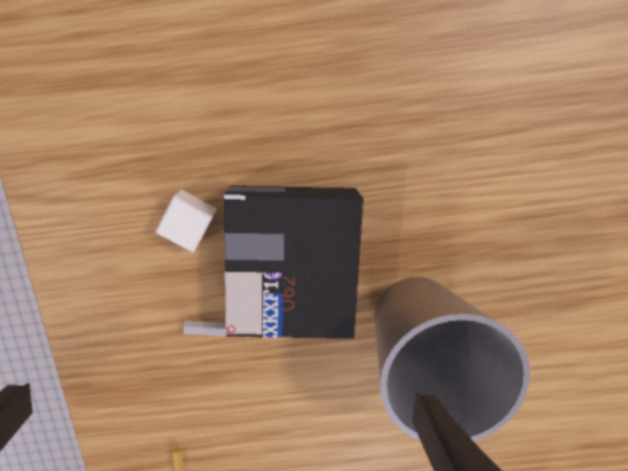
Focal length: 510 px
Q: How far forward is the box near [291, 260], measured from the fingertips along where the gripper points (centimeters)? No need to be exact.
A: around 17 cm
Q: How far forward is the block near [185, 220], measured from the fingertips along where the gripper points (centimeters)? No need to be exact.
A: around 18 cm
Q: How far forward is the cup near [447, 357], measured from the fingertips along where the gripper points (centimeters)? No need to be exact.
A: around 18 cm
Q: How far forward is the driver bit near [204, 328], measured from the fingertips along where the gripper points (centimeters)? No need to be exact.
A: around 20 cm
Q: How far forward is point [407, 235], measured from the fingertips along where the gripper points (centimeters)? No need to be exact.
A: around 20 cm
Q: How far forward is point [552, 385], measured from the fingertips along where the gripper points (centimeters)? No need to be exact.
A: around 20 cm
